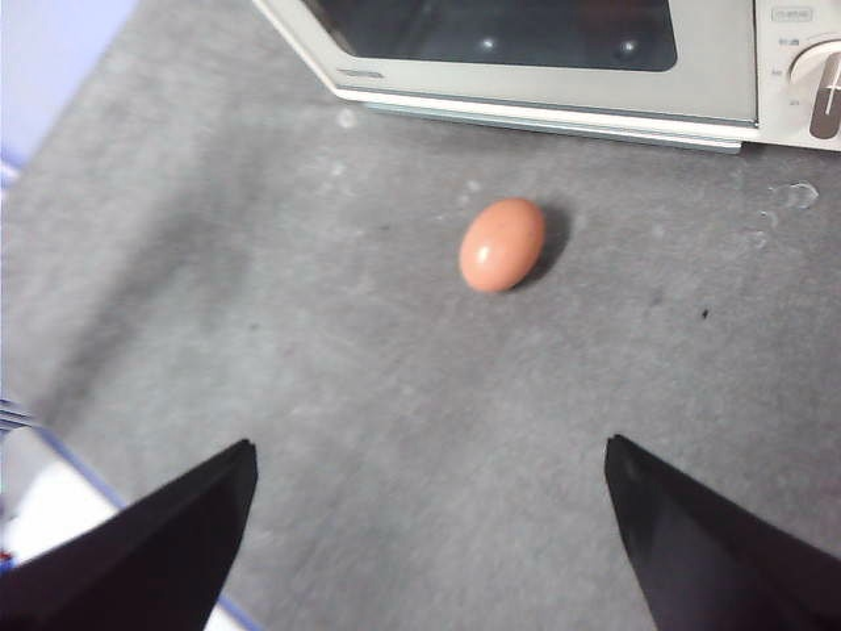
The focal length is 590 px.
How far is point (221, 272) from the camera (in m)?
0.475
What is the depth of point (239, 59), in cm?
58.6
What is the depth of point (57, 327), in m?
0.548
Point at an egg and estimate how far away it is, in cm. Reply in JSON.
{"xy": [503, 239], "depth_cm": 32.6}
